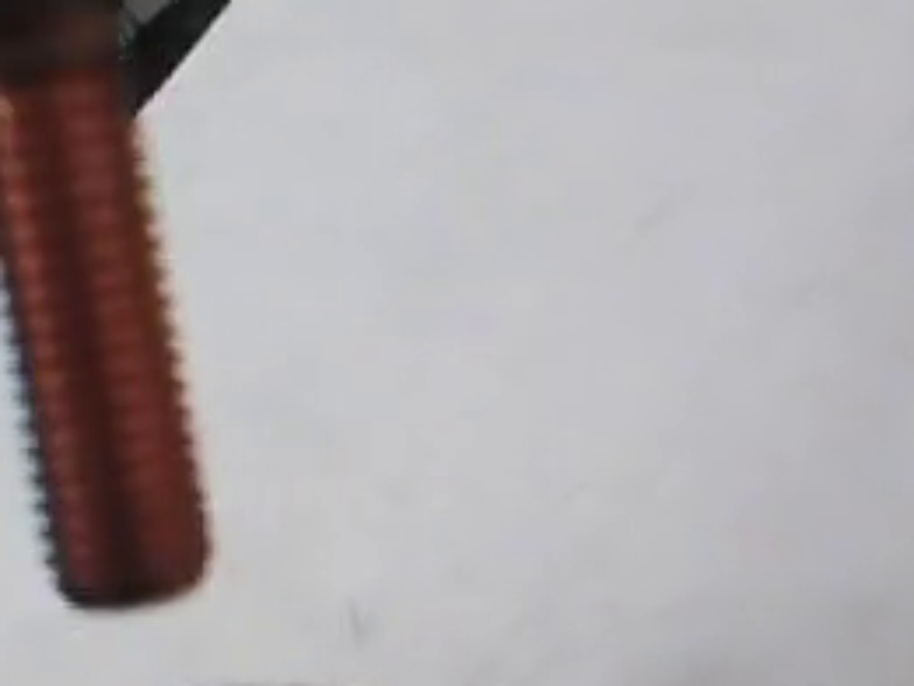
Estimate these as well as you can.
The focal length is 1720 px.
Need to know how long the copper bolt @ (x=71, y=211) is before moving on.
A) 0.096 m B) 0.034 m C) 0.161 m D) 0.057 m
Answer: B
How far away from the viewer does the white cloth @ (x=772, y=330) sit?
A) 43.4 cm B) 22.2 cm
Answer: A
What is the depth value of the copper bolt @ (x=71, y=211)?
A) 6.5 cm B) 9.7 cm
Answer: B
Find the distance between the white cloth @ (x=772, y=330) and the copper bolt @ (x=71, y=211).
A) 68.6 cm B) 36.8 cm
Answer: B
